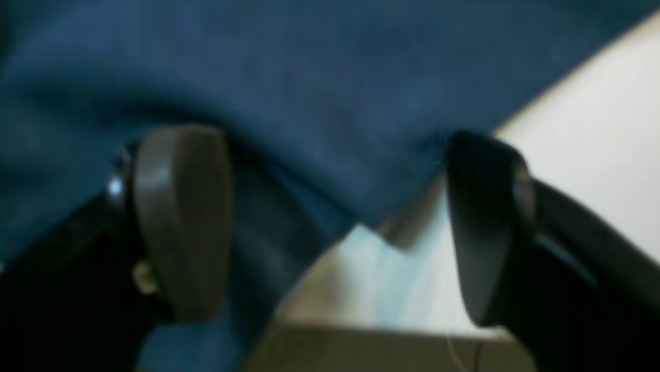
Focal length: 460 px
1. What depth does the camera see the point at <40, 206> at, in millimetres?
~116 millimetres
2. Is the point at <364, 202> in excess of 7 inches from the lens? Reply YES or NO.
NO
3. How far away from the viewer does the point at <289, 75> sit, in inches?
~4.3 inches
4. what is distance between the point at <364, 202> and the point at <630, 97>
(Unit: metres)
~0.069 metres
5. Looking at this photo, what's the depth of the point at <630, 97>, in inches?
~4.3 inches
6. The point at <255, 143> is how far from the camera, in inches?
~4.3 inches
